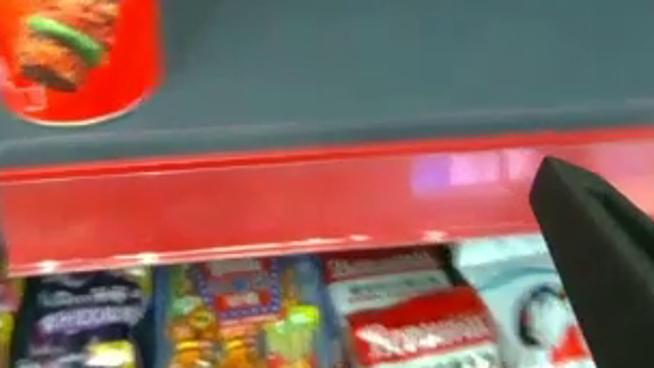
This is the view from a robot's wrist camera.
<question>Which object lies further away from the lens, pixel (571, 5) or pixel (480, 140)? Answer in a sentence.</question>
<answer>It would be pixel (571, 5).</answer>
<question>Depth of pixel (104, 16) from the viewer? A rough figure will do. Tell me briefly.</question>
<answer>Roughly 221 millimeters.</answer>
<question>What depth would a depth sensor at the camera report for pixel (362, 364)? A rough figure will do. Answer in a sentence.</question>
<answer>It's about 619 millimeters away.</answer>
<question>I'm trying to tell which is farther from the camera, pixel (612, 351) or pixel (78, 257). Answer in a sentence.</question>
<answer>Pixel (78, 257) is further away.</answer>
